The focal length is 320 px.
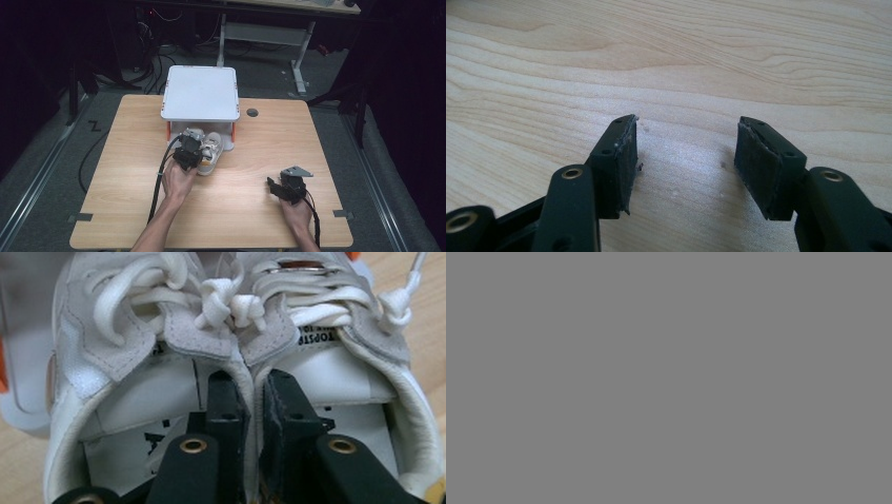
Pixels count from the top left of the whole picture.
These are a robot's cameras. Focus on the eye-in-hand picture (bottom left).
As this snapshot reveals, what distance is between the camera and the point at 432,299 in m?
0.214

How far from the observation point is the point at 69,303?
116mm

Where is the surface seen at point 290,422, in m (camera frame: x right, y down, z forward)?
(0.016, 0.010, 0.076)

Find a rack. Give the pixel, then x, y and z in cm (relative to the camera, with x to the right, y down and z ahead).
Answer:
(6, 347), at (-13.6, -1.9, 19.9)

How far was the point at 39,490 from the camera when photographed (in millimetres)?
173

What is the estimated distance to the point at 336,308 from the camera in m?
0.113

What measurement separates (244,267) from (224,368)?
60 mm

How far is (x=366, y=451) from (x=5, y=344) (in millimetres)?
216

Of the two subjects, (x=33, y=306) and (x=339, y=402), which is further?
(x=33, y=306)

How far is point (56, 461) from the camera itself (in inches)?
3.54

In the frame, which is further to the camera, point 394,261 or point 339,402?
point 394,261

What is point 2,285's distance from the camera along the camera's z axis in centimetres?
22.1

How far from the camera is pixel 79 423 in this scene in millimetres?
90

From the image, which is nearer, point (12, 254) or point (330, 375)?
point (330, 375)

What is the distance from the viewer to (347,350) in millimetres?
109

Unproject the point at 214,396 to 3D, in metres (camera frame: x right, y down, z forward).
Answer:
(-0.002, 0.005, 0.088)

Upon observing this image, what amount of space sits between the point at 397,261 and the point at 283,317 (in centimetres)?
17.0
